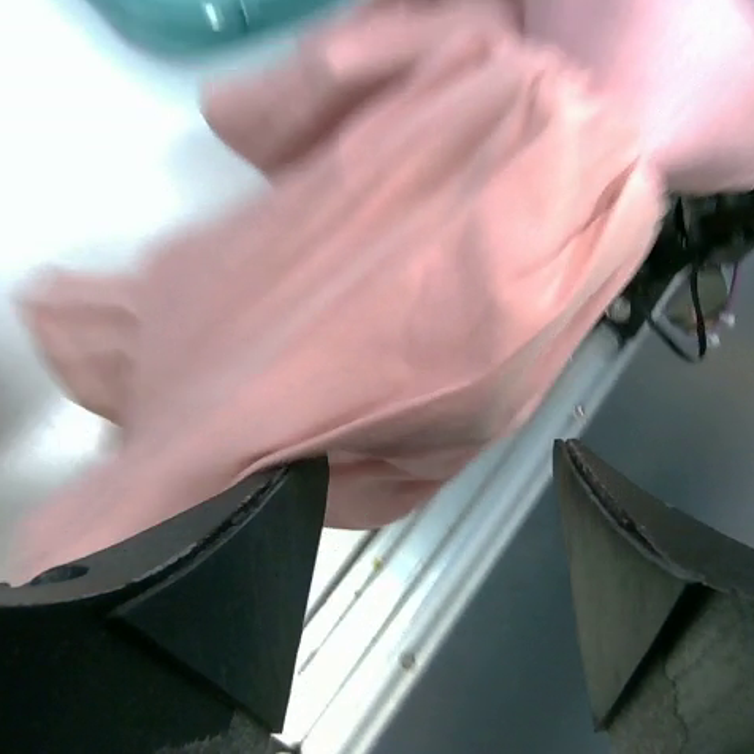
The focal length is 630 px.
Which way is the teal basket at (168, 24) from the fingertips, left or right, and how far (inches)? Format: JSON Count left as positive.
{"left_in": 6.9}
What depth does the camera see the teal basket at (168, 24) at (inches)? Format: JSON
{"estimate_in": 14.5}
